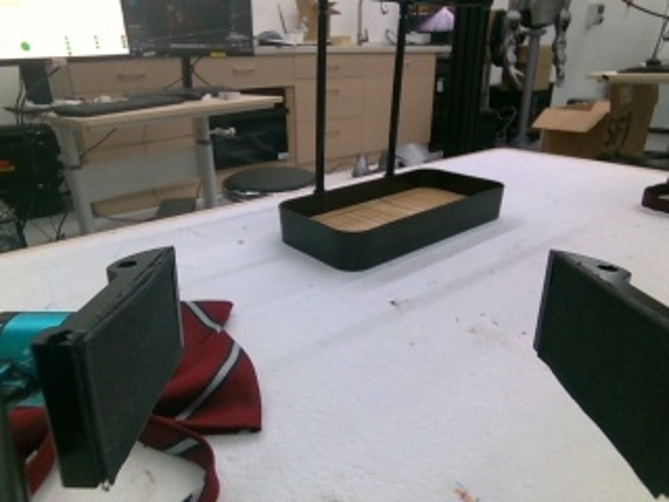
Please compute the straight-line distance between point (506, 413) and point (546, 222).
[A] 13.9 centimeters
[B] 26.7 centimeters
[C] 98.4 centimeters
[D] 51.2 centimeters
B
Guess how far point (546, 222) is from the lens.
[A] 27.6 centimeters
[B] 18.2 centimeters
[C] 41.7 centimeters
C
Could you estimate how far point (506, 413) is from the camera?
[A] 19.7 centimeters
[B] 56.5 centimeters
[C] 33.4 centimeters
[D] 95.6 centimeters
A
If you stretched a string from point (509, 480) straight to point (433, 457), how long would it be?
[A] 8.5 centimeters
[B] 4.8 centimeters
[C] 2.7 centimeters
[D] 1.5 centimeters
C
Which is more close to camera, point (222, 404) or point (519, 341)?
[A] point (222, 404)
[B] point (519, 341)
A
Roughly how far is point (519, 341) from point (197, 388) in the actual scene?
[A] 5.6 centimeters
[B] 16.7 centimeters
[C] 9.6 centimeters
B
